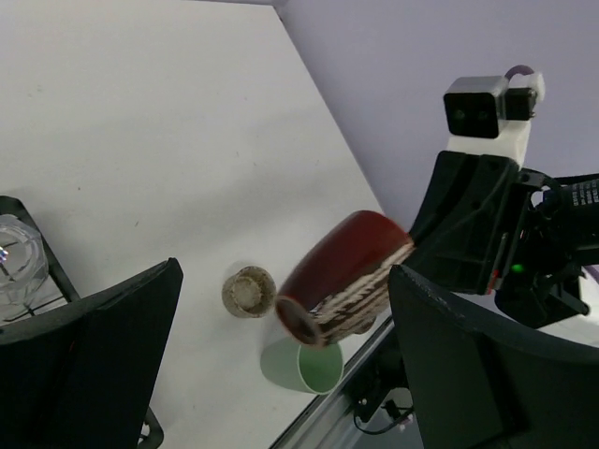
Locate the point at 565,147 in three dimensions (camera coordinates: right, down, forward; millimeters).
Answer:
(439, -131, 594)

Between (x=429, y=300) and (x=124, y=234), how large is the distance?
1.455ft

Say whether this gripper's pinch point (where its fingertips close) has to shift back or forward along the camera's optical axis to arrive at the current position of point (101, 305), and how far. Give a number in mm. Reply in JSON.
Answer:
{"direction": "back", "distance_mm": 54}

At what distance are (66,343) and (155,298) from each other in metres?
0.048

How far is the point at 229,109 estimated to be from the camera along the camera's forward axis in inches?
25.00

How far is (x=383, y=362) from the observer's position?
0.627 metres

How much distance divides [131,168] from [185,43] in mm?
268

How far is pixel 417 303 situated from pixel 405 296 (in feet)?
0.041

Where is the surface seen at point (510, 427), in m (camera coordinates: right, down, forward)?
(0.039, 0.037, 0.067)

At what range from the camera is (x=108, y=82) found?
0.514 metres

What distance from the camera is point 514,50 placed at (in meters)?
0.592

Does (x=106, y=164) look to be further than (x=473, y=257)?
Yes

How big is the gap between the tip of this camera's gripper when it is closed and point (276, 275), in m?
0.445

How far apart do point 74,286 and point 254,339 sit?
9.71 inches

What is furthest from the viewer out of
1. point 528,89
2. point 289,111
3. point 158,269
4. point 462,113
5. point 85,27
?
point 289,111

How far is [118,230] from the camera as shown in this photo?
18.18 inches

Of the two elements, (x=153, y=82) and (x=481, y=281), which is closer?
(x=481, y=281)

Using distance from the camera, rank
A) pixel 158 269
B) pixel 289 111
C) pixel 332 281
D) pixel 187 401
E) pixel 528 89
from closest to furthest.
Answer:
pixel 158 269 < pixel 332 281 < pixel 528 89 < pixel 187 401 < pixel 289 111

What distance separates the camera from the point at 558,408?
55mm

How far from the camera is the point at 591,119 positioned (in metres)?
0.562

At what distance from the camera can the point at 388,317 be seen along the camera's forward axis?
72.6cm

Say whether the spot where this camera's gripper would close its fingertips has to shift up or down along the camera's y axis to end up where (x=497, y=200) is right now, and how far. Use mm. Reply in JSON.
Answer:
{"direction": "up", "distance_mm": 36}

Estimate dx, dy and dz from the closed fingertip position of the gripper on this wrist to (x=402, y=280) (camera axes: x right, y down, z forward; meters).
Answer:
(0.043, 0.001, -0.018)

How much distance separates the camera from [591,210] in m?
0.282

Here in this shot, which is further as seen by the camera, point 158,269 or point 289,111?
point 289,111

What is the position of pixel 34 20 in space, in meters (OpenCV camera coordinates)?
(-0.347, -0.272, 0.477)

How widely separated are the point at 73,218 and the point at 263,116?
14.77 inches
